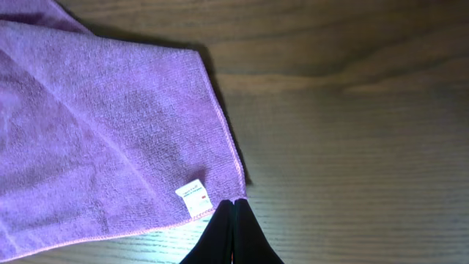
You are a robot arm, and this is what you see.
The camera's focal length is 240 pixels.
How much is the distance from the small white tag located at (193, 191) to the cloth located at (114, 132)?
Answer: 81 mm
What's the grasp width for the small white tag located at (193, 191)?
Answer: 21 mm
